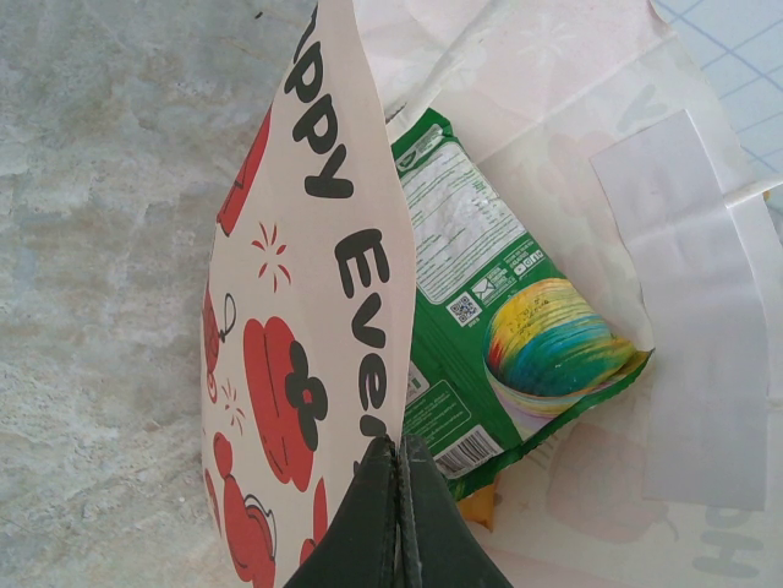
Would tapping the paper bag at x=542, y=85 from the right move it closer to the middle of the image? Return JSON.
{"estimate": "yes"}
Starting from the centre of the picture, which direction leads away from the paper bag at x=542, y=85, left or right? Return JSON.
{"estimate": "left"}
